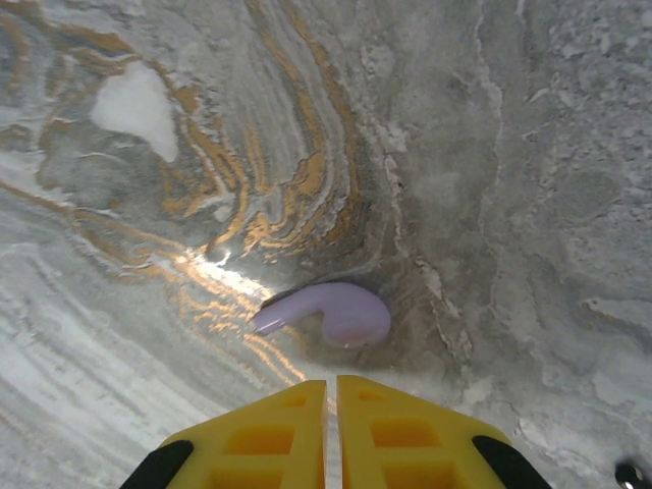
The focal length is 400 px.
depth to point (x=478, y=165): 82 mm
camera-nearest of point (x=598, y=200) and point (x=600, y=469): point (x=598, y=200)
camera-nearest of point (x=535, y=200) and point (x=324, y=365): point (x=535, y=200)
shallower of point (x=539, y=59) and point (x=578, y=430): point (x=539, y=59)
